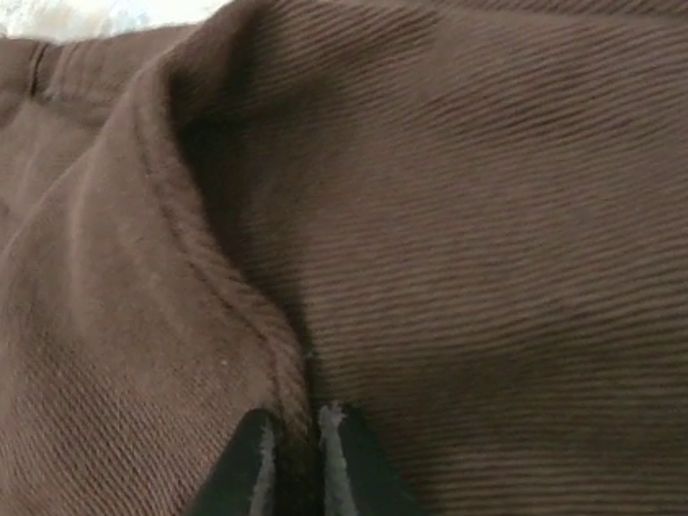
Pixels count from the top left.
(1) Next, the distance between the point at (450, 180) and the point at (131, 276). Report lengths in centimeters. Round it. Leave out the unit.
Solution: 5
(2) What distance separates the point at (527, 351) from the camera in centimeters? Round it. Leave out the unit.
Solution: 8
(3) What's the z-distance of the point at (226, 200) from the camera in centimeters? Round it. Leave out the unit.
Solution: 10
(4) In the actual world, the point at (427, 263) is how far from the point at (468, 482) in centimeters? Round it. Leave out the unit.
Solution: 3
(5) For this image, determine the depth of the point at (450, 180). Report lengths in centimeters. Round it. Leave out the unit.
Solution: 9
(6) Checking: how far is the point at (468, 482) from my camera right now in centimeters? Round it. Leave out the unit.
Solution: 8
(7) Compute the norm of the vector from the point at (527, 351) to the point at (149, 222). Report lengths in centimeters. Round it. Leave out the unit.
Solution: 6
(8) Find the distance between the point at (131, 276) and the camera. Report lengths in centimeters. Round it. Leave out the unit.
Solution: 10
